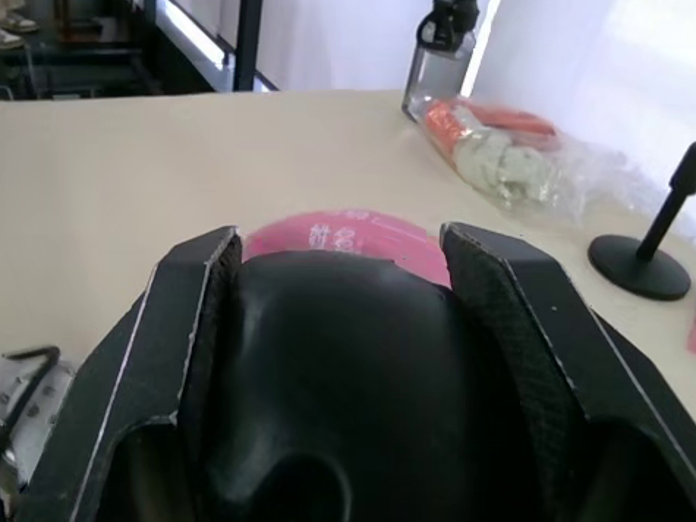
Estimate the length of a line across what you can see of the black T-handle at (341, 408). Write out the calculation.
Real size ≈ 3.6 cm
Opposite edges: (214, 408), (519, 408)
Size in pixels = 519 - 214 = 305 px
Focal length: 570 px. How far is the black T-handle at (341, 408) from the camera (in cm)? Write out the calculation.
Depth = focal length · real size / size in pixels = 570 · 3.6 / 305 = 6.7 cm
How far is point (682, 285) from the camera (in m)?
0.586
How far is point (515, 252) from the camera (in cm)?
7.6
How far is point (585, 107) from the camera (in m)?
0.831
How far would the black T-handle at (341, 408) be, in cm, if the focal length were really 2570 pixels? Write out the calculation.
Depth = focal length · real size / size in pixels = 2570 · 3.6 / 305 = 30.3 cm
